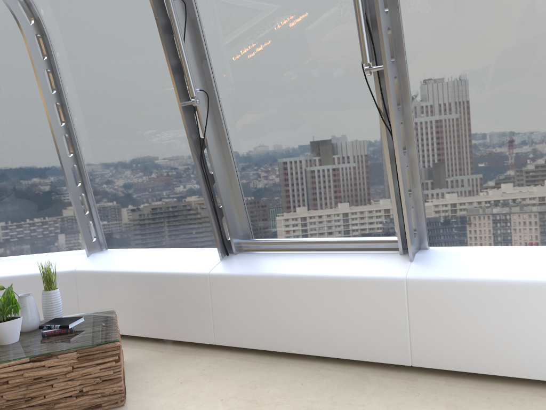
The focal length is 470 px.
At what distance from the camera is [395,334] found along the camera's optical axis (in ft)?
10.1

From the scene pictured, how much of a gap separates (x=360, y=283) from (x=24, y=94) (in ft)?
11.6

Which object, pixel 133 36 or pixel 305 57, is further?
pixel 133 36

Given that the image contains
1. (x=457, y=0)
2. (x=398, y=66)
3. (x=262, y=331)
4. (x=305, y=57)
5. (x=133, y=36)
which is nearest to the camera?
(x=457, y=0)

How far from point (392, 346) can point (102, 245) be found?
321cm

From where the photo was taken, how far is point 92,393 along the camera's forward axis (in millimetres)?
2873

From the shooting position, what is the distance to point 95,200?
477 cm

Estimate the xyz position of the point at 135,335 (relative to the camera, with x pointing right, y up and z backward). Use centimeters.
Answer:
(-122, -115, -417)

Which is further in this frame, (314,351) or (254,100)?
(254,100)

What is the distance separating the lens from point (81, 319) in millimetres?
3267

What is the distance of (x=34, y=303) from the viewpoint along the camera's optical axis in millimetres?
3304

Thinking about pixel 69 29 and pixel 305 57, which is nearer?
pixel 305 57

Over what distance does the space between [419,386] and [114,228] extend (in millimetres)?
3267

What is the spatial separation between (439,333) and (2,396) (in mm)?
2614

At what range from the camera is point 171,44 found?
11.4 feet

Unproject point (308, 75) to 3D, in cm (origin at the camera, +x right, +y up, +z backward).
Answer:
(25, 92, -336)

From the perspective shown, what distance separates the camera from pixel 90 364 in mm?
2869

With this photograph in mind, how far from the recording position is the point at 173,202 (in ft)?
14.2

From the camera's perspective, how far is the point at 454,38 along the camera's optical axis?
114 inches

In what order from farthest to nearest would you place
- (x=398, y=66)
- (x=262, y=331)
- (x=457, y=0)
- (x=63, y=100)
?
(x=63, y=100), (x=262, y=331), (x=398, y=66), (x=457, y=0)

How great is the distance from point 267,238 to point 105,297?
1.65 metres

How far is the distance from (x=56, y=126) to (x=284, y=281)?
102 inches

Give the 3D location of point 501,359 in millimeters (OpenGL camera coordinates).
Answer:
(1354, -912, -2803)
